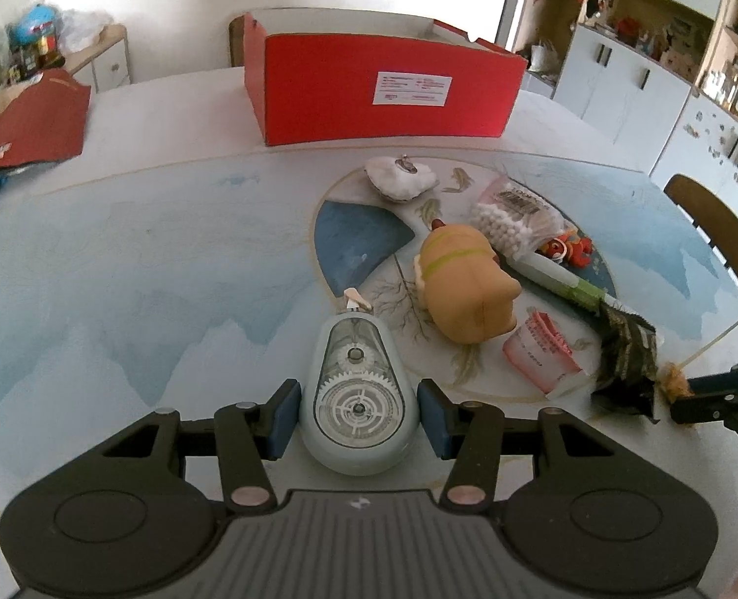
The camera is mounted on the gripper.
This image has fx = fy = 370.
Which sits in front relative to the camera, the pale blue correction tape dispenser at (358, 390) or the spot at (383, 95)? -> the pale blue correction tape dispenser
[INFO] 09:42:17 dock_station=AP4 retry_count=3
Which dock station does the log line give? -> The log line gives dock station AP4.
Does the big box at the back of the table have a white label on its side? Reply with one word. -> Yes
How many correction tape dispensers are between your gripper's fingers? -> There is one correction tape dispenser between my gripper's fingers.
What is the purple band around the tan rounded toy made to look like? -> The band is yellow-green, not purple.
